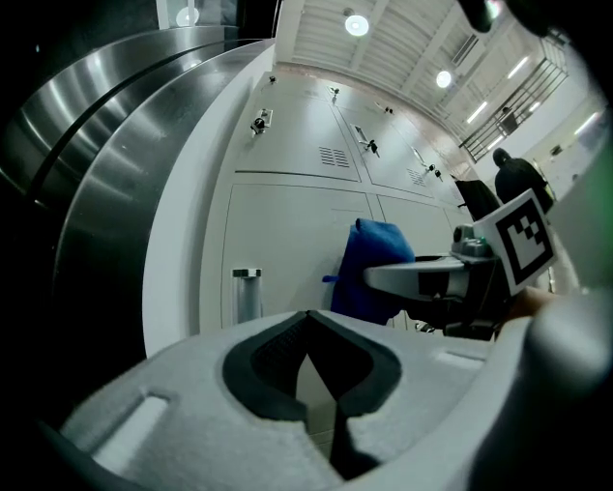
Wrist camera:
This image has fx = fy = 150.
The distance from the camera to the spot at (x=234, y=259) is 0.193 metres.
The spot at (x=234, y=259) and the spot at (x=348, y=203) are 0.220 metres apart.
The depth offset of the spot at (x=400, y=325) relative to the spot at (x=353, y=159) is -0.109 metres.
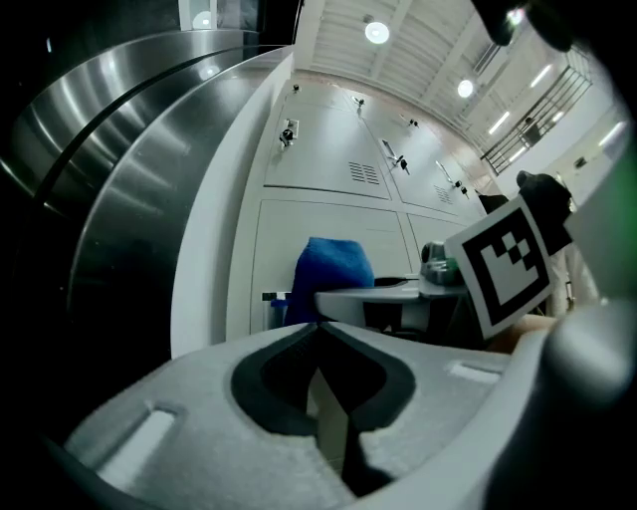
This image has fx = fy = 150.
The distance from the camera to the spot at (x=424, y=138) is 0.526 metres.
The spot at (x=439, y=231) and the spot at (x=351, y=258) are 0.298 metres apart.
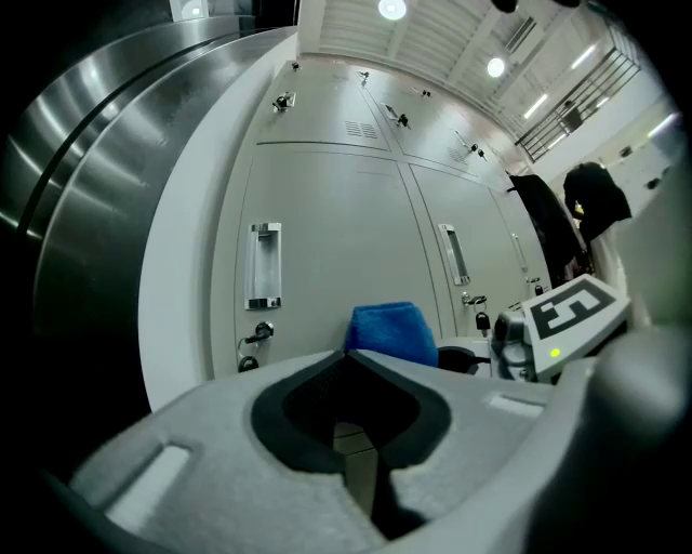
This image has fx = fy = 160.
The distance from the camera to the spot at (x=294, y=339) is 0.168 metres.
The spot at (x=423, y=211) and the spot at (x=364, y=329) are 0.228 metres apart.
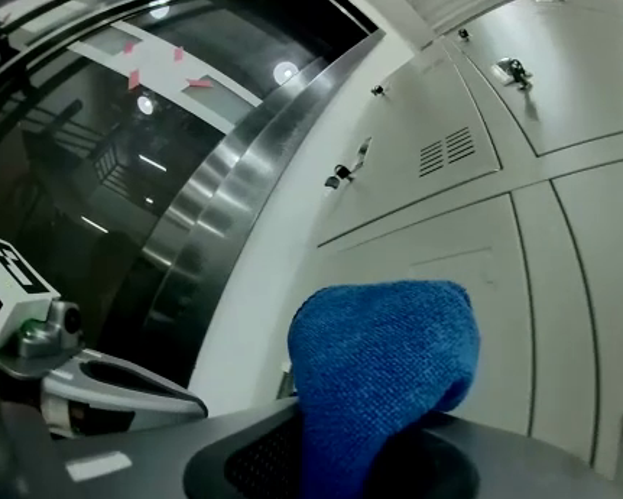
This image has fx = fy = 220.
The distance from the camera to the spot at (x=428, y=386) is 0.052 metres.
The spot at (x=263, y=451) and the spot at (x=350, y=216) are 0.293 metres apart.
